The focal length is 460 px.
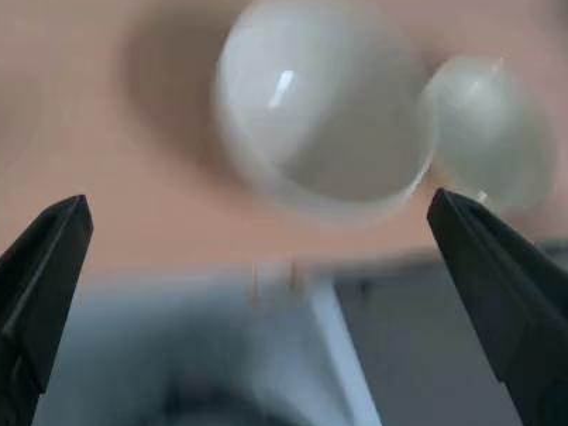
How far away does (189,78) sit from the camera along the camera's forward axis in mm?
327

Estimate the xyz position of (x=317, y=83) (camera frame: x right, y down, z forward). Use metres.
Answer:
(0.024, -0.096, 0.351)

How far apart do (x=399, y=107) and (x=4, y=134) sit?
0.261 metres

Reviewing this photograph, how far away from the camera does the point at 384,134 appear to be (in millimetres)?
337

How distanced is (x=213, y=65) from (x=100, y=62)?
0.268 ft

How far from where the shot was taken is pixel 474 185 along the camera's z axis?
0.417 m

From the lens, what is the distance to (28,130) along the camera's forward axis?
26.7 centimetres

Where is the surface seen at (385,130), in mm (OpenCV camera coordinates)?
(70, -58, 337)

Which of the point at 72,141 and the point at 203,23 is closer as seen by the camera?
the point at 72,141

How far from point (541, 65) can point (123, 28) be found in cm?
43.3

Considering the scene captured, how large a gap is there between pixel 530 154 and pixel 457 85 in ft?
0.312

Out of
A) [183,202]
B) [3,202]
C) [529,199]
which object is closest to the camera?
[3,202]

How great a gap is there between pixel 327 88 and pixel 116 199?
17.6cm

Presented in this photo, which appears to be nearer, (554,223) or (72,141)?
(72,141)

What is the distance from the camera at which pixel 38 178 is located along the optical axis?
262 millimetres

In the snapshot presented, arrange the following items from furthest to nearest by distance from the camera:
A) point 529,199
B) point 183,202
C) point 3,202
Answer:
1. point 529,199
2. point 183,202
3. point 3,202

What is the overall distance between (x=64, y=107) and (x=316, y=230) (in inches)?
7.51

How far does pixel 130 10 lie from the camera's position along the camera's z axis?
320 millimetres

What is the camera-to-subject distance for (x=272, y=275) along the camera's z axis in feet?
1.036

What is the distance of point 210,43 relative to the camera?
345mm

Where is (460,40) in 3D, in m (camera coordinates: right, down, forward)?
(0.169, -0.167, 0.473)

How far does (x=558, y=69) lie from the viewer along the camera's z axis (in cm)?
53.1

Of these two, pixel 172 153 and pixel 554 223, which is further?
pixel 554 223
